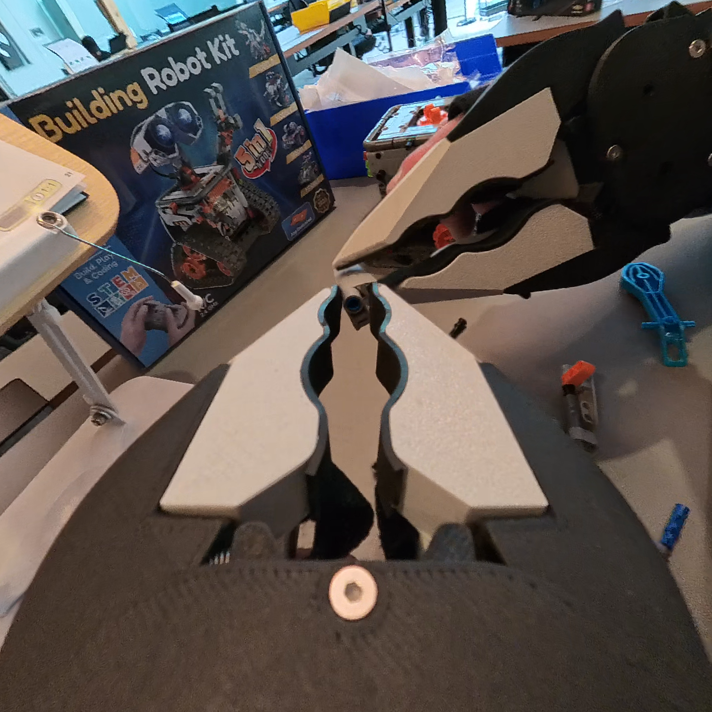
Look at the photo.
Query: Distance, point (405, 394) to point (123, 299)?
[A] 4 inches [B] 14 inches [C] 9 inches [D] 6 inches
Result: [B]
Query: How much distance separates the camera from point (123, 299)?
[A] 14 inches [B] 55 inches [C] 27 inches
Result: [A]
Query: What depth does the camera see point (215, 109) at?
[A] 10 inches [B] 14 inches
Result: [B]
